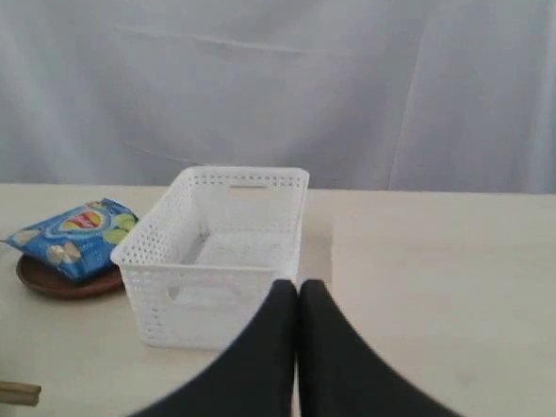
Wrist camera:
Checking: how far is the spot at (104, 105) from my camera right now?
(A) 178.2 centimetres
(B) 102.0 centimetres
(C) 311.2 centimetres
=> B
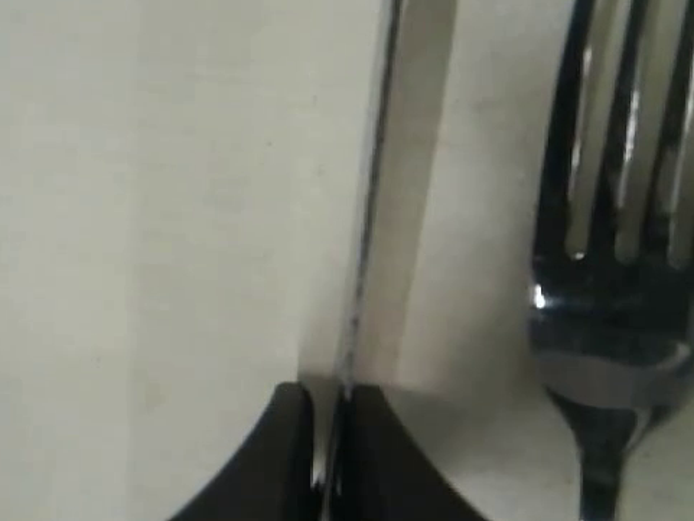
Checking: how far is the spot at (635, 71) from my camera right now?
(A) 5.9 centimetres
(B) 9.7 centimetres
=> B
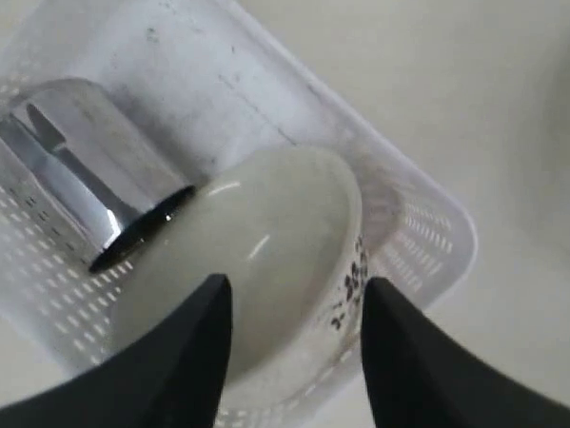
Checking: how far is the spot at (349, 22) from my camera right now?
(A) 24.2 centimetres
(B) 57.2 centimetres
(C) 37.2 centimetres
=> A
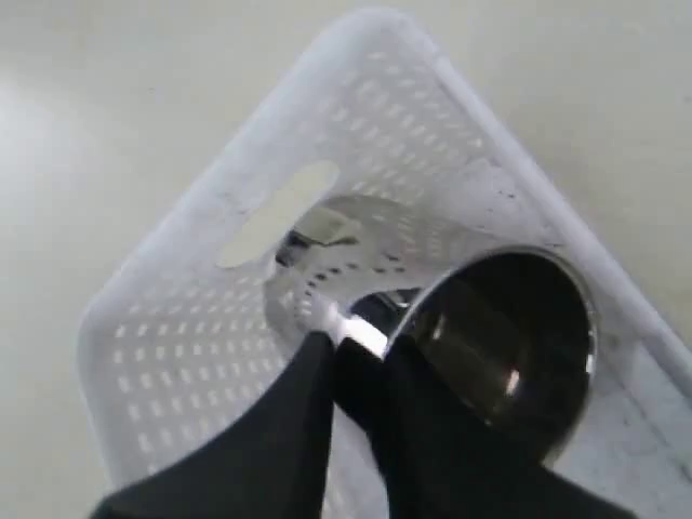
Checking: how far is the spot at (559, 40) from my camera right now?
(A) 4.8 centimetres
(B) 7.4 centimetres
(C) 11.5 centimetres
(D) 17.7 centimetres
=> D
